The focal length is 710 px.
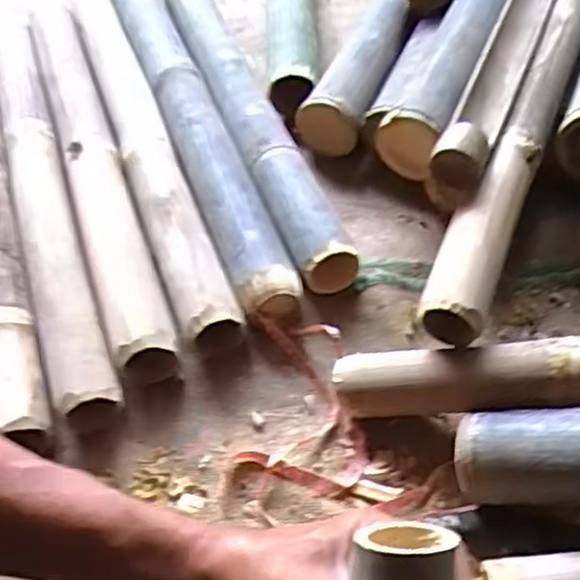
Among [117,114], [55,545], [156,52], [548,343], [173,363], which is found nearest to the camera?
[55,545]

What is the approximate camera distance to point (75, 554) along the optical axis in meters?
0.375

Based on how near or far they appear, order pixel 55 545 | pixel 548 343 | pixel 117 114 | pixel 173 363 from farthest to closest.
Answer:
pixel 117 114
pixel 173 363
pixel 548 343
pixel 55 545

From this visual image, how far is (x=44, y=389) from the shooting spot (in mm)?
660

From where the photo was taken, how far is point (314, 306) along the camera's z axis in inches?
27.40

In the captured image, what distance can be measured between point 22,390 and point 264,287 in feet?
0.757

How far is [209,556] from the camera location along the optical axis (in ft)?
1.219

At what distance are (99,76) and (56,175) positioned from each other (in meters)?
0.157

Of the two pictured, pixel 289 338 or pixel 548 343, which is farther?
pixel 289 338

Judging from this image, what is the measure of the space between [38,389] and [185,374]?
0.130 m

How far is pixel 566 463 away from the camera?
50.2 centimetres

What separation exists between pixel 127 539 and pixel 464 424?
0.950ft

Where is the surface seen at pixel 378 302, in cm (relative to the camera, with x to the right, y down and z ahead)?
(8.8, 1.3, 69.4)

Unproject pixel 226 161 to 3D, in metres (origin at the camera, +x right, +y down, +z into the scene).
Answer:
(-0.065, -0.136, 0.777)

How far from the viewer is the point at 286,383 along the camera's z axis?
0.666m

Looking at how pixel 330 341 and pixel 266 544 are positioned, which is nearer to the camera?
pixel 266 544

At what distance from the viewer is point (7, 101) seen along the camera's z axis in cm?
89.4

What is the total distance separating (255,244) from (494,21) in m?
0.369

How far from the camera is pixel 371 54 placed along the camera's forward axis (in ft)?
2.838

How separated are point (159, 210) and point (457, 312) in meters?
0.337

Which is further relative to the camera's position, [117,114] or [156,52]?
[156,52]

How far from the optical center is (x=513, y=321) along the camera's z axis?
0.677m

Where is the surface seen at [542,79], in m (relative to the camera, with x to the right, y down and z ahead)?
(0.258, -0.213, 0.715)
